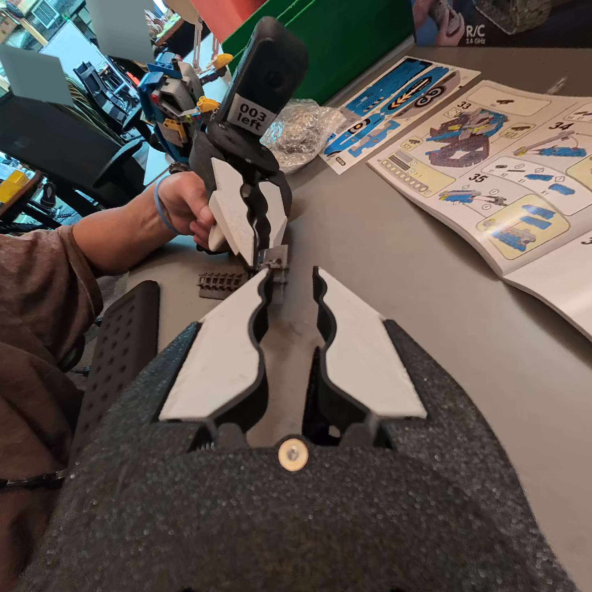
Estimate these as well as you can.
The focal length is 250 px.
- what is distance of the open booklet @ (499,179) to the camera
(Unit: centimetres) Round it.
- Approx. 18 centimetres
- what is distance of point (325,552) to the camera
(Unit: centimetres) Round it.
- Approx. 4 centimetres
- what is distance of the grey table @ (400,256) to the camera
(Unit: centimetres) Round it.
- Approx. 20 centimetres
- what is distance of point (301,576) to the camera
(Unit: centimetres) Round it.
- Approx. 4 centimetres
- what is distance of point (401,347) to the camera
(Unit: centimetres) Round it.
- Approx. 8 centimetres
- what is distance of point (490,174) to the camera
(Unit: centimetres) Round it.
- Approx. 18 centimetres
